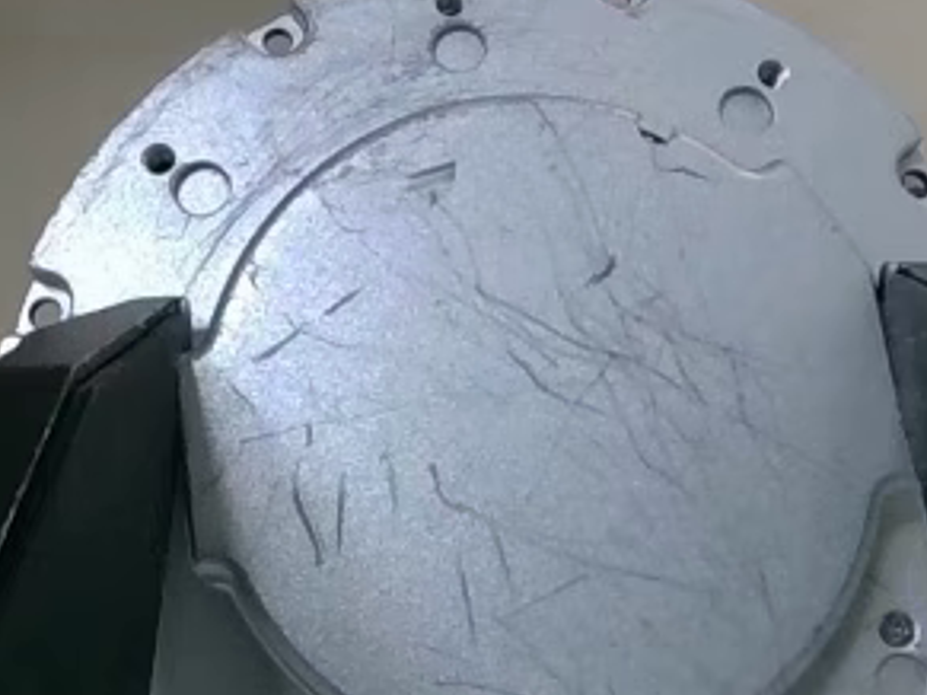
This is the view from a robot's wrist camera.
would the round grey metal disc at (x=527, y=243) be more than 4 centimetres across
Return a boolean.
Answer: True
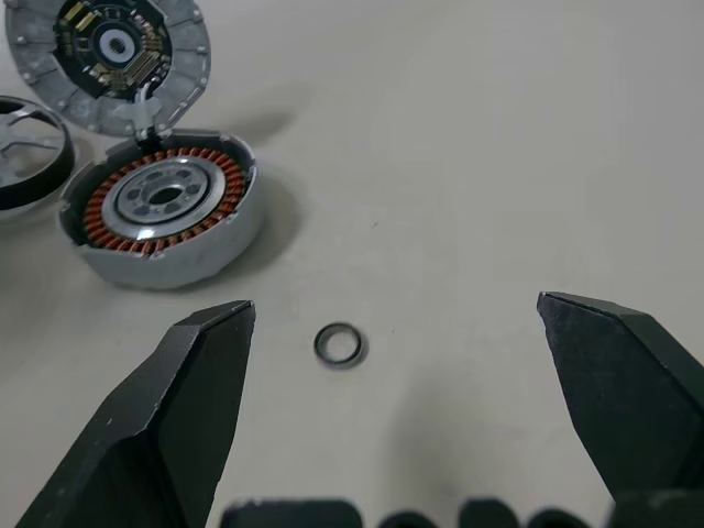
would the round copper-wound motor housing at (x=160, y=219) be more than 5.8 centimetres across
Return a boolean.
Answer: True
